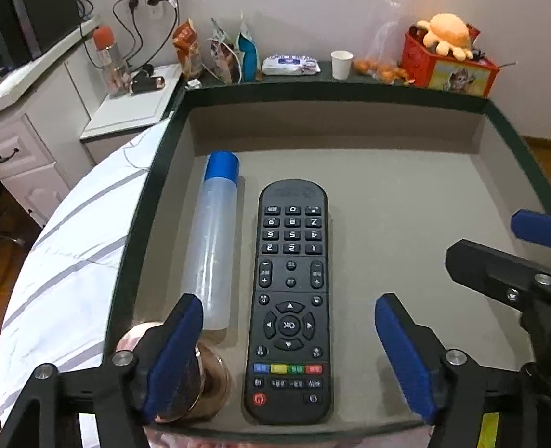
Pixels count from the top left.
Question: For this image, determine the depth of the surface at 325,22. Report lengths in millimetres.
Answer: 845 millimetres

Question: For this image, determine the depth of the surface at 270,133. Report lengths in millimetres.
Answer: 242 millimetres

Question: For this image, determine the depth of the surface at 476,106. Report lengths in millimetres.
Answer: 212 millimetres

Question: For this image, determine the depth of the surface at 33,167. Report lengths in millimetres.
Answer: 633 millimetres

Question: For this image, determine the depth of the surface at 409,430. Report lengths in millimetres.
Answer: 86 millimetres

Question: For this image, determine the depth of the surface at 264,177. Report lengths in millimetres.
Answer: 229 millimetres

